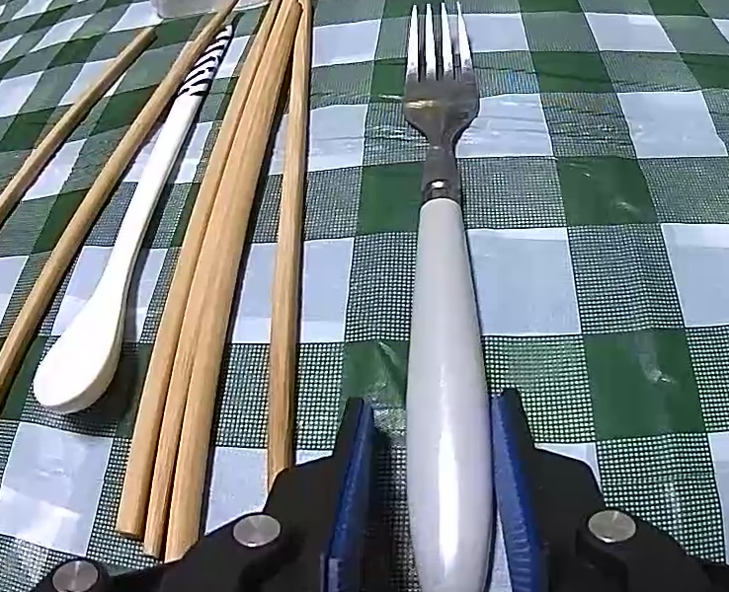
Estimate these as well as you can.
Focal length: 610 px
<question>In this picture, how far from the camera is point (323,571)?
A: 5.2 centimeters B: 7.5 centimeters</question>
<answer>B</answer>
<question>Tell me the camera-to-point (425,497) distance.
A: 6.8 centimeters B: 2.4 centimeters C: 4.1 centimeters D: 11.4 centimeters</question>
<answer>D</answer>
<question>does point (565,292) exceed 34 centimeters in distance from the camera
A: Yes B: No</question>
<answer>B</answer>
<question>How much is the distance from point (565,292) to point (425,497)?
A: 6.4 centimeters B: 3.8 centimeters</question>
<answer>A</answer>
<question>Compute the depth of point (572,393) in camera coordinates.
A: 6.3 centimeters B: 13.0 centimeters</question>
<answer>B</answer>
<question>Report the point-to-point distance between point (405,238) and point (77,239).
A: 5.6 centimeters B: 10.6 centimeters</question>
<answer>B</answer>
